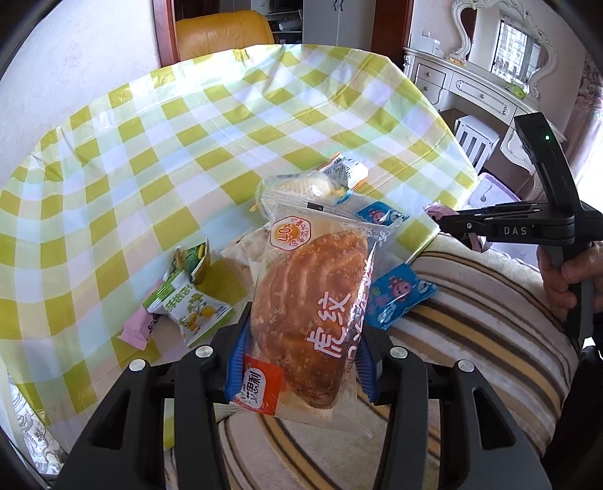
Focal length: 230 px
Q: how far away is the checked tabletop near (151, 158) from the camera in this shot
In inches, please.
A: 14.1 inches
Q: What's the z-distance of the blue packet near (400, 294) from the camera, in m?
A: 0.177 meters
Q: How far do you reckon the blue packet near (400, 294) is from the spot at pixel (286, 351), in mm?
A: 125 millimeters
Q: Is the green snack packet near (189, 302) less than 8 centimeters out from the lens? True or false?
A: False
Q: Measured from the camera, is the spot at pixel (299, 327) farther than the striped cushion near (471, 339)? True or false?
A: False
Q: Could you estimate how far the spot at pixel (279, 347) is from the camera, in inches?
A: 3.5 inches
